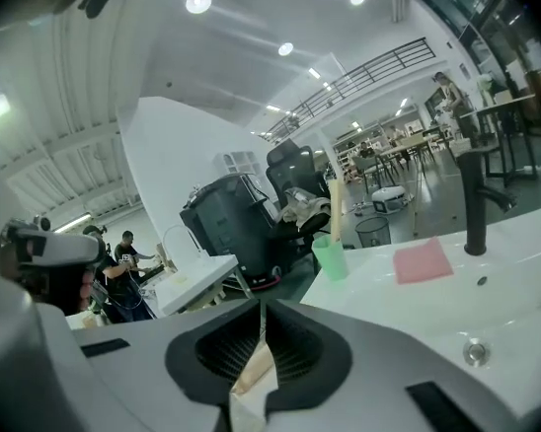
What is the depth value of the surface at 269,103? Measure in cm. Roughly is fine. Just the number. 642
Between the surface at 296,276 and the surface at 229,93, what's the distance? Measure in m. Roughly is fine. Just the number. 7.24
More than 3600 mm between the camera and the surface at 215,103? yes
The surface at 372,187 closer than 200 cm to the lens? no
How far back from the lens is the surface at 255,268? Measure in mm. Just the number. 1250
